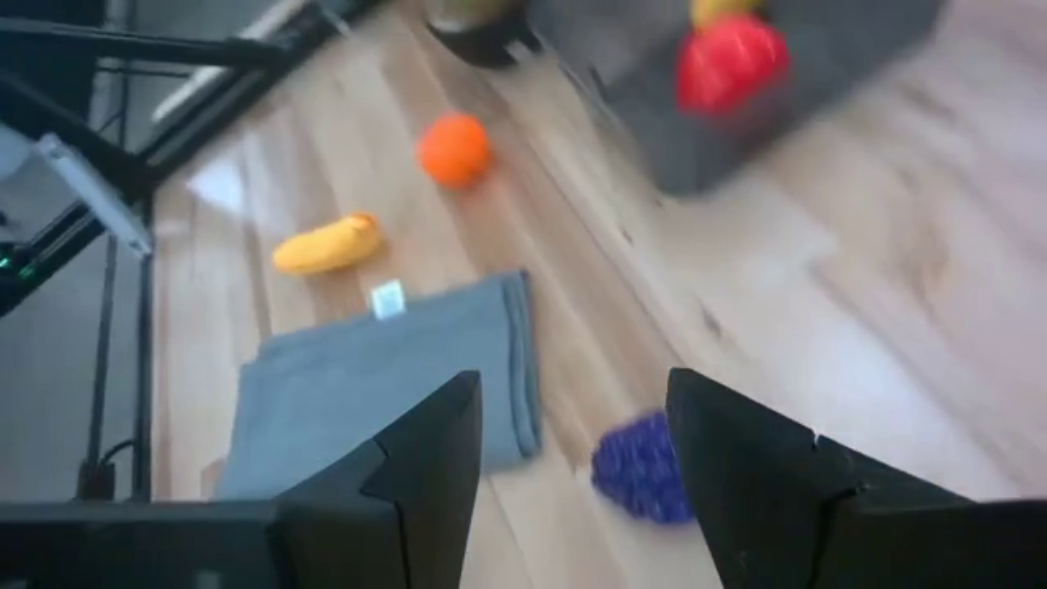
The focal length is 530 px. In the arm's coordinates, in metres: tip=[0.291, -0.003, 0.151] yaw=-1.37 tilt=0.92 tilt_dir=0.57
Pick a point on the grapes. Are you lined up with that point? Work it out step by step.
Grapes: at (647, 467)
Going straight down, the gripper lands at: (704, 489)
Gap right in the image: about -0.016 m
Gap up in the image: about 0.004 m
Image right, in the arm's axes = (cos(yaw), sin(yaw)) = (cos(-1.37), sin(-1.37)) = (0.199, -0.980)
Image up, in the arm's axes = (-sin(yaw), cos(yaw)) = (0.980, 0.199)
Move = gap right * image right + gap up * image up = -0.016 * (0.199, -0.980) + 0.004 * (0.980, 0.199) = (0.001, 0.016) m
Goal = tip + move = (0.291, -0.003) + (0.001, 0.016) = (0.292, 0.013) m
Distance to move = sqrt(0.001^2 + 0.016^2) = 0.016 m
Lined up (within 0.02 m)? 0.016 < 0.02, so yes
